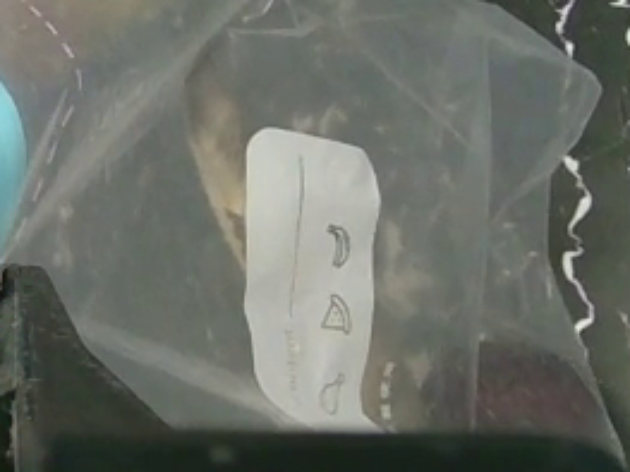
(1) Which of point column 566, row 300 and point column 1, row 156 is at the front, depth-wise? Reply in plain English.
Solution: Should be point column 1, row 156.
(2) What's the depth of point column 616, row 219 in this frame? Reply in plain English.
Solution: 38.6cm, roughly.
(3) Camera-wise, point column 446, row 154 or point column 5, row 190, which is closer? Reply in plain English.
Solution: Point column 5, row 190 is closer to the camera.
